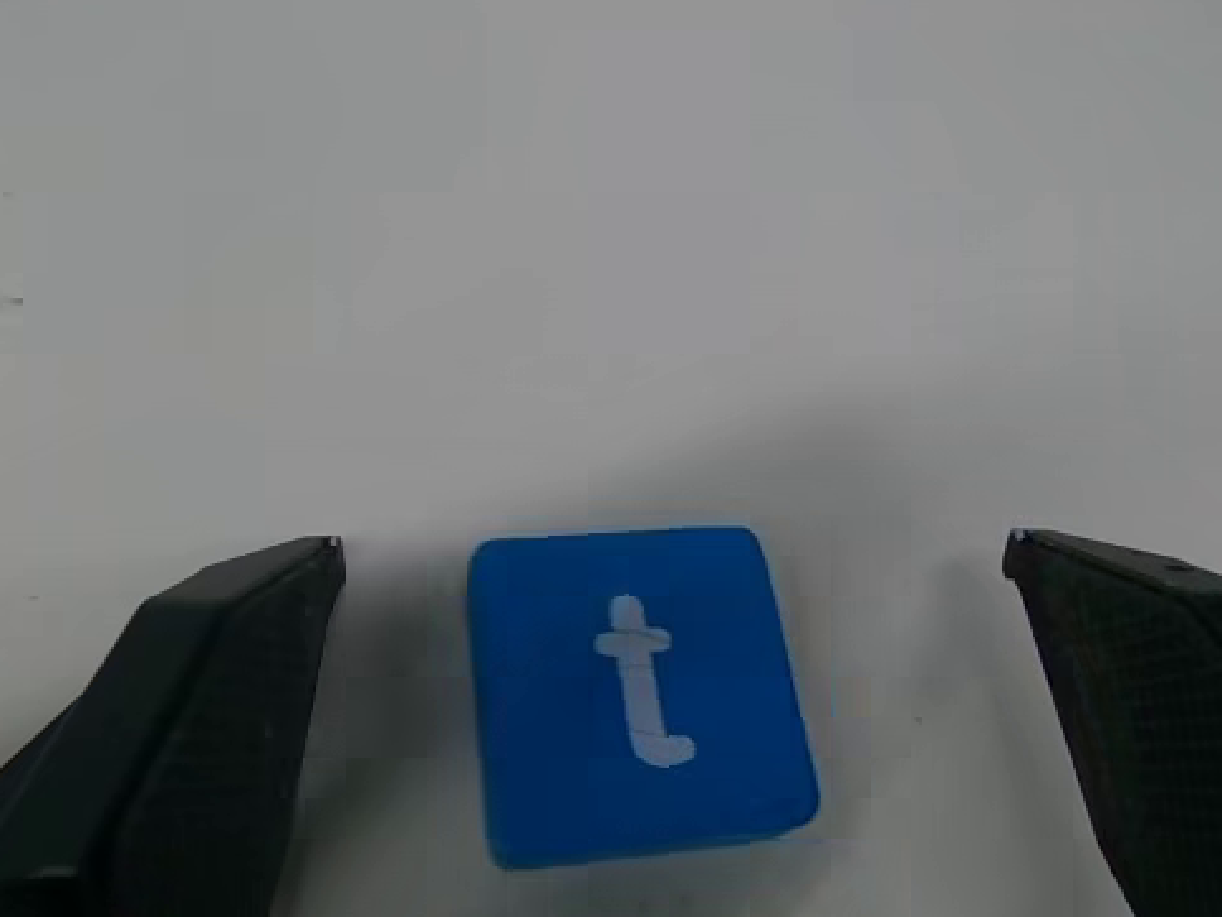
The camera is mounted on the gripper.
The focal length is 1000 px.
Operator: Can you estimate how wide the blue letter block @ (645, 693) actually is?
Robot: about 32mm
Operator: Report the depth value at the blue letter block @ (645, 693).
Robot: about 100mm
